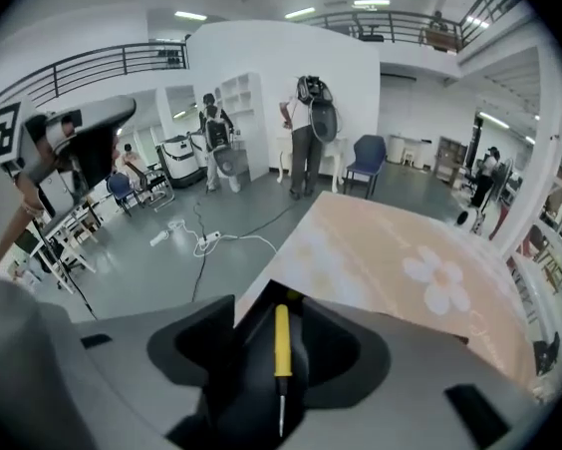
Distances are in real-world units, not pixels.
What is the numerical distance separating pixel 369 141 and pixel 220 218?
2.234m

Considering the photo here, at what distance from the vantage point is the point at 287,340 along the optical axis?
161 millimetres

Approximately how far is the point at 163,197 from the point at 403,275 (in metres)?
3.659

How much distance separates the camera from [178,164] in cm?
261.8

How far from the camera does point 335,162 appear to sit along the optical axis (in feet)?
6.269

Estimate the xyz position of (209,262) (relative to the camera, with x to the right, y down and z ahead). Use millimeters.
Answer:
(-661, 356, 1294)

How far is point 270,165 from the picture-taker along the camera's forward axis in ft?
9.885

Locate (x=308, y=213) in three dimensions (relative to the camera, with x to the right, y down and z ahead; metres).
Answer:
(0.082, -0.035, 0.445)

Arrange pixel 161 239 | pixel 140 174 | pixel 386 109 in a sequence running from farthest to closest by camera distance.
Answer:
pixel 386 109 > pixel 140 174 > pixel 161 239

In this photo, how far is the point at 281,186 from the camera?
2492 millimetres

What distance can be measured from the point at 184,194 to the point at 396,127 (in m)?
5.520

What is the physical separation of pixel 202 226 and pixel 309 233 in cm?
171.5

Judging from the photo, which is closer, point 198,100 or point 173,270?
point 173,270

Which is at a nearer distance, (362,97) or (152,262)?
(152,262)

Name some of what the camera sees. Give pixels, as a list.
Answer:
- screwdriver [282,345]

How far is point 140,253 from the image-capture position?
4.542 ft

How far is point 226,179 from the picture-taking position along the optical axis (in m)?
3.018

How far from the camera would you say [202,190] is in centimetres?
267.5
